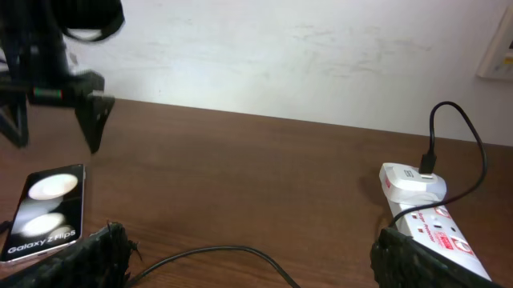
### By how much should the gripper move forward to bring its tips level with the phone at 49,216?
Roughly 18.1cm.

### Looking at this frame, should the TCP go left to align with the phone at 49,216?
Yes.

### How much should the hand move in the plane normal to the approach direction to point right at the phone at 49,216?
Left 25.7cm / down 14.6cm.

